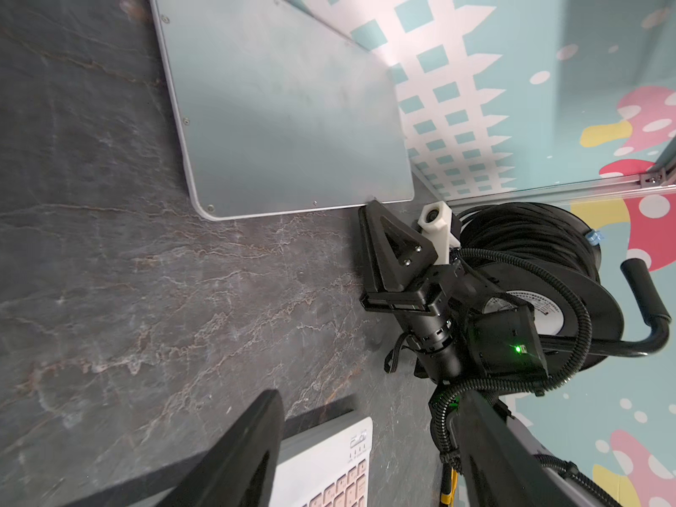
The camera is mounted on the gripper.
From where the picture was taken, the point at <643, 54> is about 0.271 metres away.
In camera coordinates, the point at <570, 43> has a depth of 0.270 metres.
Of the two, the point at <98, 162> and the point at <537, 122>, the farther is the point at <537, 122>.
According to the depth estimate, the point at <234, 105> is 0.188 metres from the camera.
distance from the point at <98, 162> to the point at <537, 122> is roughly 0.509 metres
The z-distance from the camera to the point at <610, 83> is 0.313 metres.
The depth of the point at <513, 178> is 0.581 metres.
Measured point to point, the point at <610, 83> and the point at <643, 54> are 0.043 metres apart.
